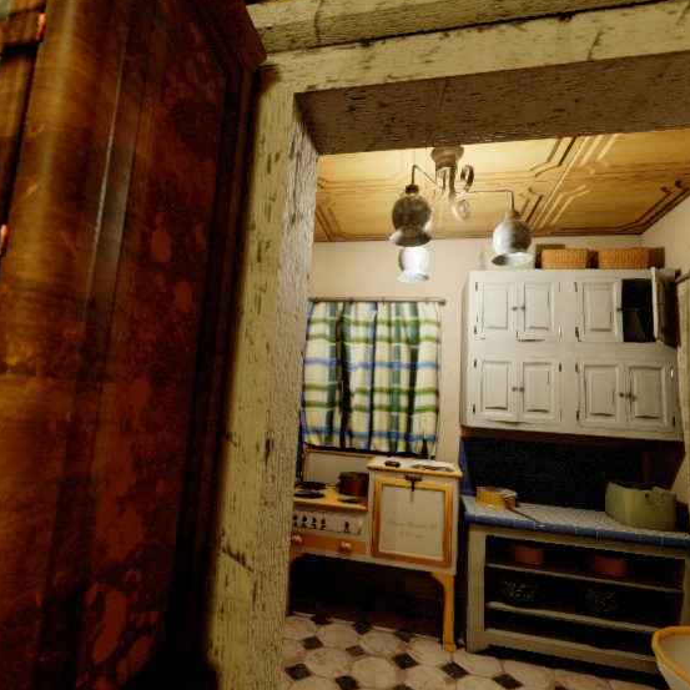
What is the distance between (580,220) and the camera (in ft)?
10.00

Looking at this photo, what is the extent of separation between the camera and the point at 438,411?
3.22 m

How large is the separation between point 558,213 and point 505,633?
111 inches

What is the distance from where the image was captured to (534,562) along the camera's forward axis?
2.54 m

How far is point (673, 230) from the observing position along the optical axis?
9.19ft

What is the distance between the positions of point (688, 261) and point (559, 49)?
2.56m

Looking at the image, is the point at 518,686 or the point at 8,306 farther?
the point at 518,686

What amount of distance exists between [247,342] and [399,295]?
110 inches

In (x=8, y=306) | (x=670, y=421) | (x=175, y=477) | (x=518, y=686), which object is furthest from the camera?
(x=670, y=421)

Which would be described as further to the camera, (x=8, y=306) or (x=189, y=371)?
(x=189, y=371)

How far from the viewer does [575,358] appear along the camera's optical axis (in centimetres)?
271

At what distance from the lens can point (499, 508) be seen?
2747 mm

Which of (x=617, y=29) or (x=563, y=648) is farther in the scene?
(x=563, y=648)

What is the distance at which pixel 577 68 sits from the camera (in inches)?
31.2

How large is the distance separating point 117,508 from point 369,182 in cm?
257

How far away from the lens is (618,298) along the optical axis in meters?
2.72

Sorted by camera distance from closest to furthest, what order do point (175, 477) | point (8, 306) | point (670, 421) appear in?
point (8, 306) → point (175, 477) → point (670, 421)

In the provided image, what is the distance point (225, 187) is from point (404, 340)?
2703 mm

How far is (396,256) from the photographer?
3.55m

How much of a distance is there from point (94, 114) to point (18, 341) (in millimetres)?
280

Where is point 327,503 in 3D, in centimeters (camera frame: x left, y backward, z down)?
(12, -271, 109)

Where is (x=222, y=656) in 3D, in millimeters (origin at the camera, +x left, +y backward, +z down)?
(227, -723, 578)

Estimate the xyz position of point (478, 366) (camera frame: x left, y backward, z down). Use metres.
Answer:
(-0.93, -2.81, 0.15)
